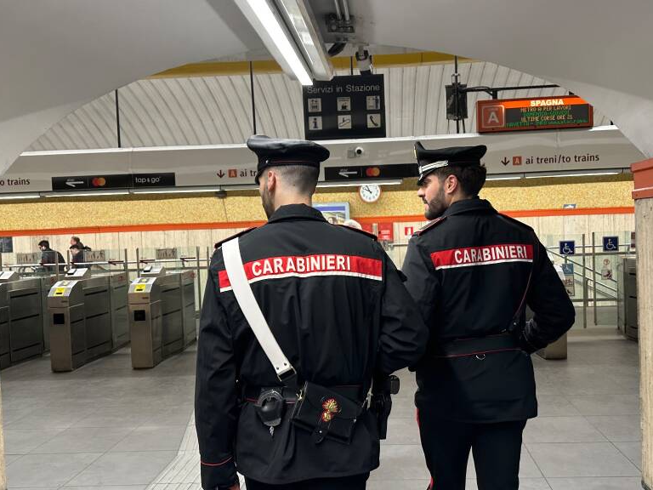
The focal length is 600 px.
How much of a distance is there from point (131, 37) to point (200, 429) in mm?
2175

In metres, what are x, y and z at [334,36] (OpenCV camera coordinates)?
(0.05, -1.27, 3.64)

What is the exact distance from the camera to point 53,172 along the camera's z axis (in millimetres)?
8384

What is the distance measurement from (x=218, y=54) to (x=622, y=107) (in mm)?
2312

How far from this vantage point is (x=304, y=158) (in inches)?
75.9

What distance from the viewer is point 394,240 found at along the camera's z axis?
12.5 meters

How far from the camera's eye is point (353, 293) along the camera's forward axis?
5.94 feet

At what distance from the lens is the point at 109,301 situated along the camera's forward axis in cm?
940

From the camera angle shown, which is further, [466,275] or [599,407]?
[599,407]

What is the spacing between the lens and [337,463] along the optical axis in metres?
1.76

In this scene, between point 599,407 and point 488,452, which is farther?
point 599,407

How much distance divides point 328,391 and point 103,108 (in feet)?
44.0

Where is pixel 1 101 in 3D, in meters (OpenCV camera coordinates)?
(-1.50, -0.66, 2.87)

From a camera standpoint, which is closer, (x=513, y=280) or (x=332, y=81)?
(x=513, y=280)

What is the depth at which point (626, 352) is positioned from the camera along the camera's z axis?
7.36 m

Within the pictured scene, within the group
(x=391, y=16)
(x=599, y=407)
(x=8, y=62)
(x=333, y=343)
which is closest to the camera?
(x=333, y=343)

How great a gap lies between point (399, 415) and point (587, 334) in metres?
4.82

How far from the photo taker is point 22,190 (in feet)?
27.8

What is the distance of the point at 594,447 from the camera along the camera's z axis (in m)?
4.16

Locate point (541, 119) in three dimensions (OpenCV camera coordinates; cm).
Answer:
(250, -146, 684)

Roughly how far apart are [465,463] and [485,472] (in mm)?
157

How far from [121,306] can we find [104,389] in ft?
10.6

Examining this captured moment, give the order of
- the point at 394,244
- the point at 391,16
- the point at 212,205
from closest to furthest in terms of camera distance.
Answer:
the point at 391,16, the point at 394,244, the point at 212,205
